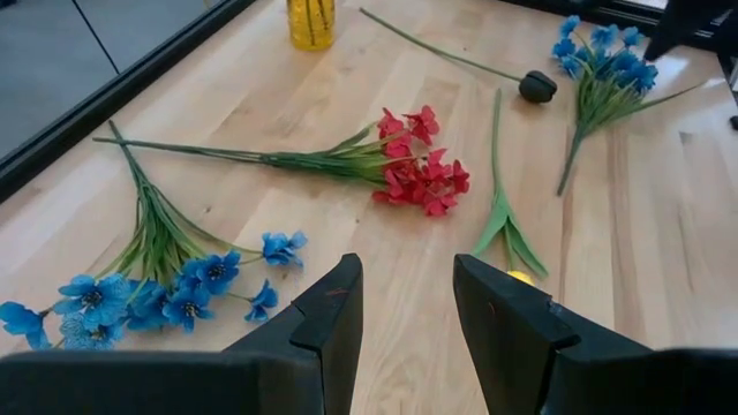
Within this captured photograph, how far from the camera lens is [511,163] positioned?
414 millimetres

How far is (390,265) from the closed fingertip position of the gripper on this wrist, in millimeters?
219

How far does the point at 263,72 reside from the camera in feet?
1.563

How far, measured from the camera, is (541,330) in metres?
0.063

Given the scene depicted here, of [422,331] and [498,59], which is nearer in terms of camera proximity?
[422,331]

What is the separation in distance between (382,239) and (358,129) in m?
0.148

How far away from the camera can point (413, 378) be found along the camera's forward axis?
0.273 m

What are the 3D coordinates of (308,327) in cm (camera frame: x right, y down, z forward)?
(-1.1, 2.0, 6.4)

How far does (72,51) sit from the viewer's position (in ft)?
6.461

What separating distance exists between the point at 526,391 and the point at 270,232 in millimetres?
296

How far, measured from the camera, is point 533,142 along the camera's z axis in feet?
1.440

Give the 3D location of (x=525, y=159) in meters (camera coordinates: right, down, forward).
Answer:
(0.172, -0.057, 0.420)

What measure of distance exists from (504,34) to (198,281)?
0.570 meters

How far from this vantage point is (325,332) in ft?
0.206

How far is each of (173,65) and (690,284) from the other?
2.010ft

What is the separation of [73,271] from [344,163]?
244 millimetres

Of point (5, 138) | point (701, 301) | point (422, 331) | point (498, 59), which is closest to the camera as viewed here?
point (422, 331)

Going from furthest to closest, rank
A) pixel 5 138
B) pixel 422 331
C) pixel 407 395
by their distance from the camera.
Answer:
pixel 5 138
pixel 422 331
pixel 407 395

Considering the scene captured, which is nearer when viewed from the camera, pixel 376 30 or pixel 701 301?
pixel 701 301

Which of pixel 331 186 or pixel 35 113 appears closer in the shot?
pixel 331 186

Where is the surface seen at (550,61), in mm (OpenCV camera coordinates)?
(264, -221, 549)

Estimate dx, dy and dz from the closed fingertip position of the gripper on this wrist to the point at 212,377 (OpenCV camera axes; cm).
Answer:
(-2.5, -0.3, -7.4)

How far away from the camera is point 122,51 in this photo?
2.002m

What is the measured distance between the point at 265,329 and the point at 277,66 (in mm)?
484

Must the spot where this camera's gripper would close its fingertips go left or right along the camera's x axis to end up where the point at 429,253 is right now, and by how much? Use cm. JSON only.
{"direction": "right", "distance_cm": 4.1}

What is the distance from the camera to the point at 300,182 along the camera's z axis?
37.3 centimetres

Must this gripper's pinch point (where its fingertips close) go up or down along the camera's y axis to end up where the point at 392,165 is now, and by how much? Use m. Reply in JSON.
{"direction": "up", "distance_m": 0.061}
